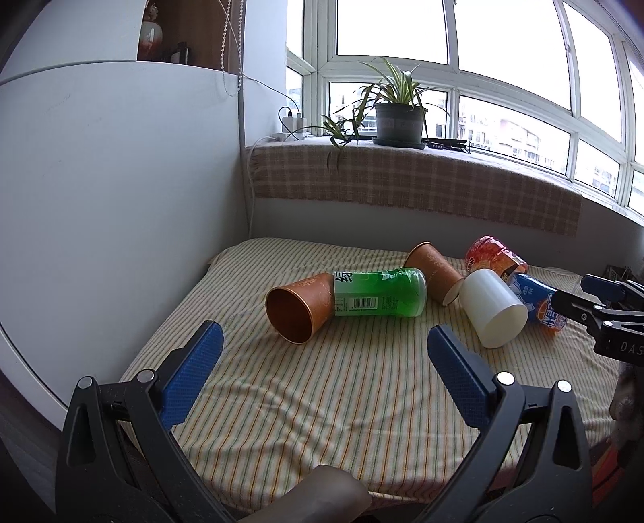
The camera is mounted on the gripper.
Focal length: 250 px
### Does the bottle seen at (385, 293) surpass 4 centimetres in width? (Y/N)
Y

